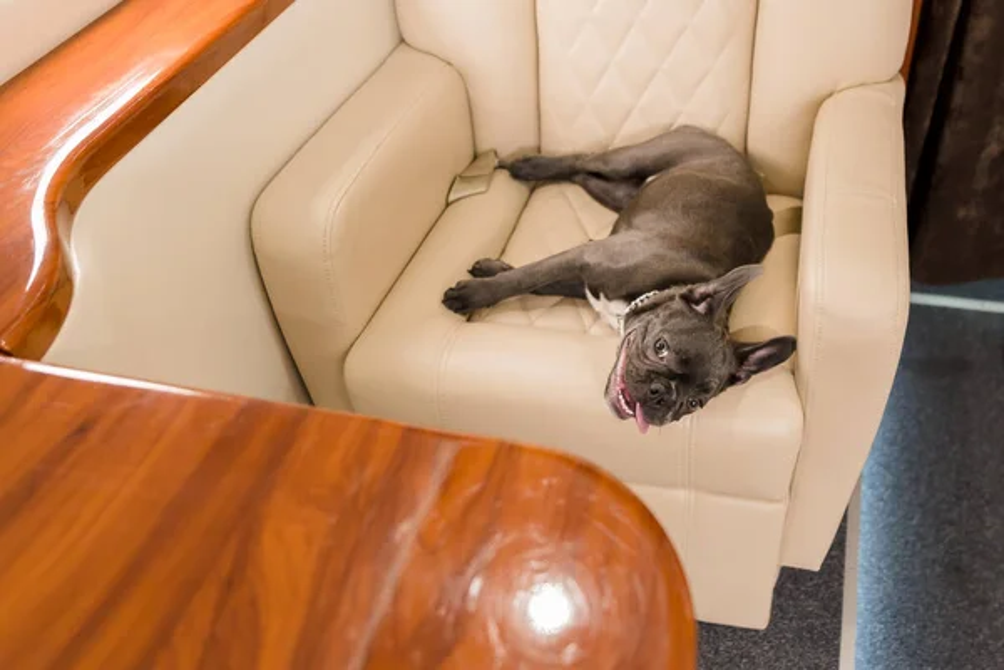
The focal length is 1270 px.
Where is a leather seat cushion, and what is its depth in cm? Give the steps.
Position in the image: (571, 354)
Opposite edges: (384, 304), (799, 417)
Span in the image = √((799 - 384)² + (417 - 304)²) = 430 px
Real span ≈ 50.7 cm
Depth = focal length × real span / span in the image = 1270 × 50.7 / 430 = 149.7 cm
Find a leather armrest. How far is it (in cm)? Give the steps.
Position in the image: (845, 305)
Opposite edges: (815, 566), (875, 84)
Span in the image = √((875 - 815)² + (566 - 84)²) = 486 px
Real span ≈ 54.9 cm
Depth = focal length × real span / span in the image = 1270 × 54.9 / 486 = 143.5 cm
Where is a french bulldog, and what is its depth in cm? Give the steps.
Position in the image: (653, 267)
Opposite edges: (616, 149), (700, 407)
Span in the image = √((700 - 616)² + (407 - 149)²) = 271 px
Real span ≈ 33.9 cm
Depth = focal length × real span / span in the image = 1270 × 33.9 / 271 = 158.9 cm
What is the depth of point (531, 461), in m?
0.958
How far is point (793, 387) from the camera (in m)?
1.440
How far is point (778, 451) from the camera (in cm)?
141.4
